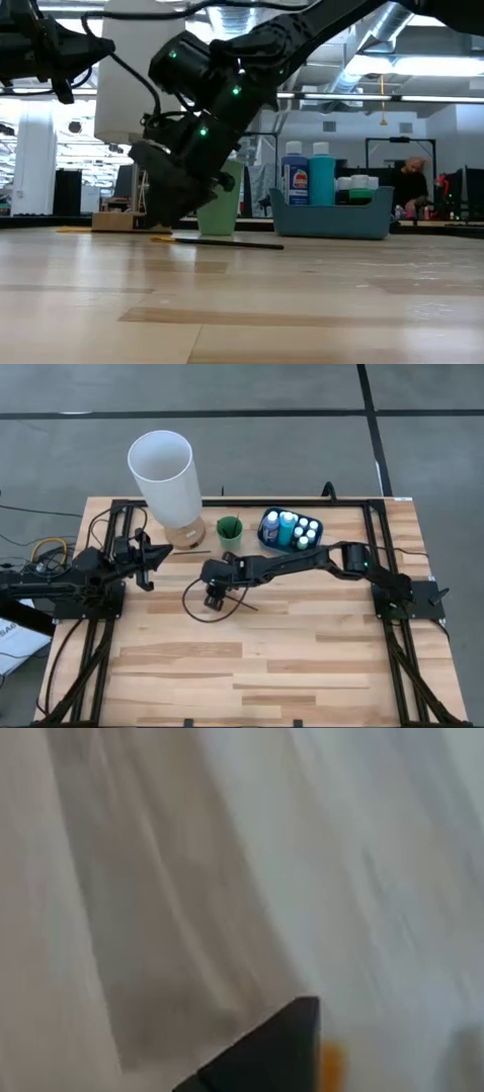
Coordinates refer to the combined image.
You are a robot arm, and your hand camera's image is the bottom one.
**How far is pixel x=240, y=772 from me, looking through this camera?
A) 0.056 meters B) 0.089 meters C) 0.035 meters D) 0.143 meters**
D

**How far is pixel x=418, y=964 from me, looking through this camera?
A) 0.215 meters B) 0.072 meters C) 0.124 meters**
C

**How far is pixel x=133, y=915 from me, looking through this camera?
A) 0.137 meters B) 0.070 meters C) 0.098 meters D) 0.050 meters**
A

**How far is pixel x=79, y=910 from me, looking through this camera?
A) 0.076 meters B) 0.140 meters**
B

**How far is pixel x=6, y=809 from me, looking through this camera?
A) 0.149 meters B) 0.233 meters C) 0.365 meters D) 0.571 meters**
A

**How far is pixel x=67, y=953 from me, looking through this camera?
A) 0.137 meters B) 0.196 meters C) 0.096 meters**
A

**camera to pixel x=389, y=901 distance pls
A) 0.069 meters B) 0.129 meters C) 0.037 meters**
B

